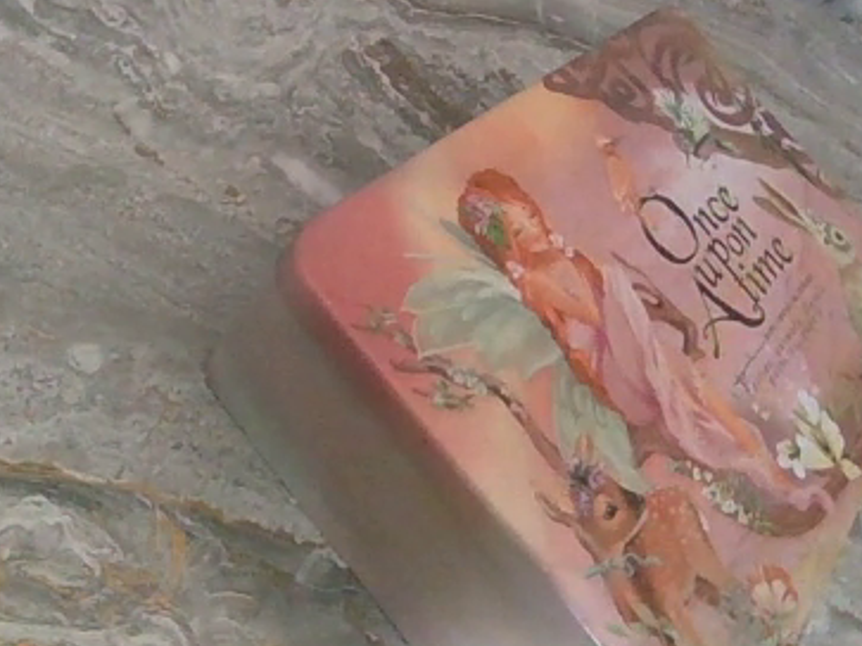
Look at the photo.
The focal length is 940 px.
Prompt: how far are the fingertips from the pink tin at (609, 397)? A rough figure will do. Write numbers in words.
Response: Nineteen centimetres.

